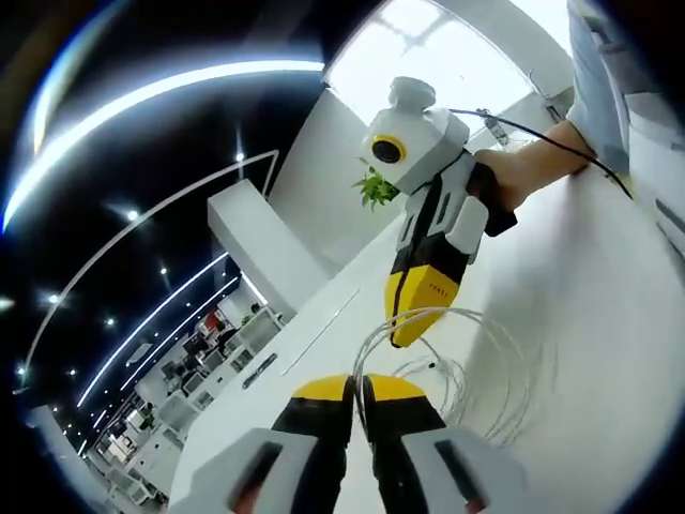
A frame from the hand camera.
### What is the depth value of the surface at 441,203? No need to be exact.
It's about 14 centimetres away.

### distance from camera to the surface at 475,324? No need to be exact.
Around 17 centimetres.

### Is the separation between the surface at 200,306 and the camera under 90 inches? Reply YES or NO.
NO.

